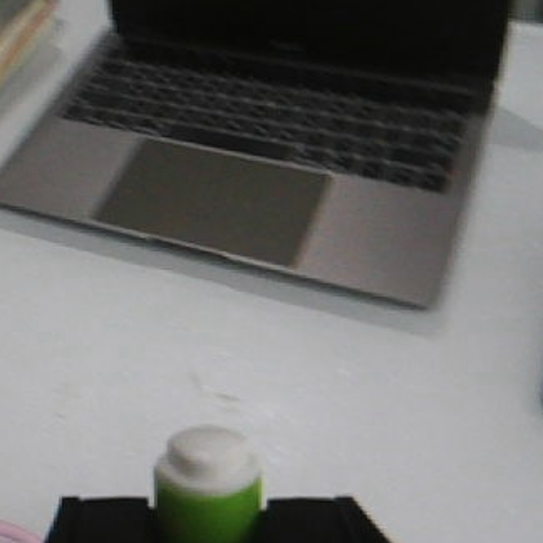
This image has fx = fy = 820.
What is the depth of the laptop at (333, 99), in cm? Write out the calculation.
Real size ≈ 30.0 cm
Endpoints: (98, 43), (481, 135)
Apparent size = √((481 - 98)² + (135 - 43)²) = 394 px
Distance from the camera = focal length · real size / apparent size = 820 · 30.0 / 394 = 62.4 cm
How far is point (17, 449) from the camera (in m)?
0.436
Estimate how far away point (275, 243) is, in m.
0.502
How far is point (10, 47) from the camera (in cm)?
63.4
